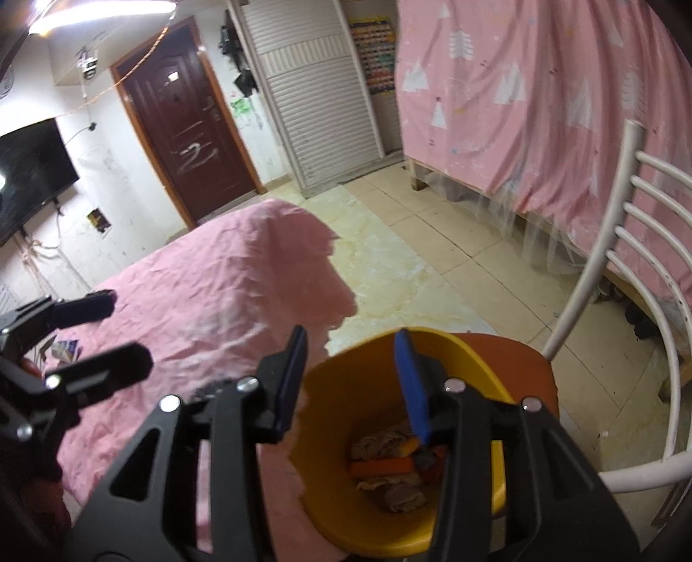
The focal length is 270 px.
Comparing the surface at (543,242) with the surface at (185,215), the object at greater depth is the surface at (185,215).
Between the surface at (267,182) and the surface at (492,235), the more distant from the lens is the surface at (267,182).
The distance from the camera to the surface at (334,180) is 2.09 meters.
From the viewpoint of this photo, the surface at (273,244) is 0.31 meters away.
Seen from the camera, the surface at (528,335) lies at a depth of 0.83 meters.
